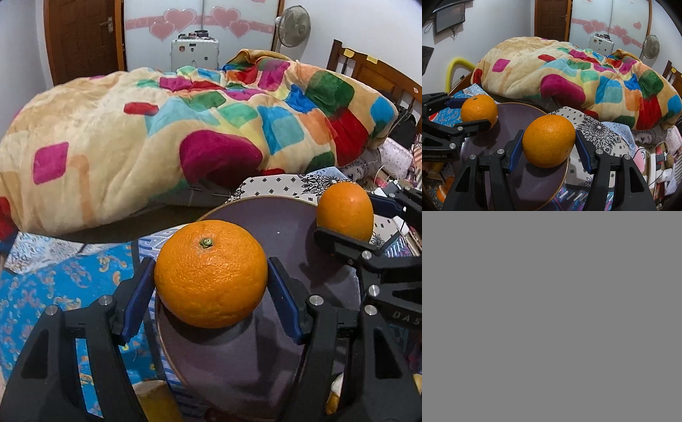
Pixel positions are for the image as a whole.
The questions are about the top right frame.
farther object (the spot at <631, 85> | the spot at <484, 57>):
The spot at <484, 57>.
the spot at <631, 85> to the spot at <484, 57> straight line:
872 millimetres.
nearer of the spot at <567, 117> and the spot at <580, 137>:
The spot at <580, 137>.
